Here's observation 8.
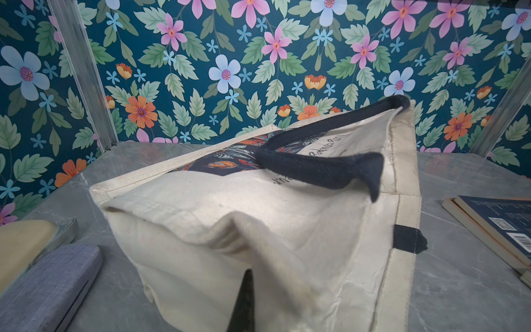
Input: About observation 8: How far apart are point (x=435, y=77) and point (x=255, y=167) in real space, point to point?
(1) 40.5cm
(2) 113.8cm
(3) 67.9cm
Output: (3) 67.9cm
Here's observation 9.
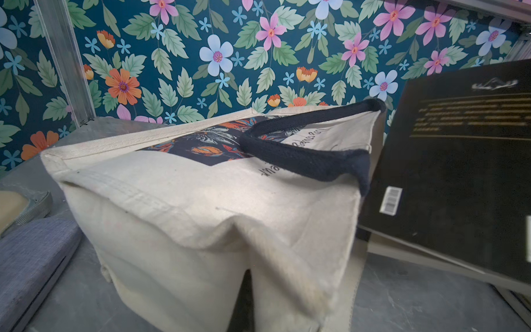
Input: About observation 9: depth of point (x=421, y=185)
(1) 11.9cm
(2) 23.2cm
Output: (1) 11.9cm
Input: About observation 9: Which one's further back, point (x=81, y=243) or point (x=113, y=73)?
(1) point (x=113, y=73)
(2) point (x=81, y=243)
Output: (1) point (x=113, y=73)
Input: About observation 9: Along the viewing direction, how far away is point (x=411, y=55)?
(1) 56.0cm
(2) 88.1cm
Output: (1) 56.0cm
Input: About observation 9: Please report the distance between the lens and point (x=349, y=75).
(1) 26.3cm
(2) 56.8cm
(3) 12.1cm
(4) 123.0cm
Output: (2) 56.8cm
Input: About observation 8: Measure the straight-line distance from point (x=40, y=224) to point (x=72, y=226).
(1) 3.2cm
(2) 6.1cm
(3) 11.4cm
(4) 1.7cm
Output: (1) 3.2cm
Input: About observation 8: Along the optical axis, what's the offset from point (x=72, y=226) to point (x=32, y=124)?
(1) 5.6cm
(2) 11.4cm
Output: (2) 11.4cm
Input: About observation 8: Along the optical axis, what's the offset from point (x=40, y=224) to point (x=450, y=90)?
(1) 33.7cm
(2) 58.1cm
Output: (1) 33.7cm
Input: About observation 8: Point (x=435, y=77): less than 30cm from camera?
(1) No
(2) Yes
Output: (1) No
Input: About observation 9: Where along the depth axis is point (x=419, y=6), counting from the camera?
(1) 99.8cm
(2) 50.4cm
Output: (2) 50.4cm
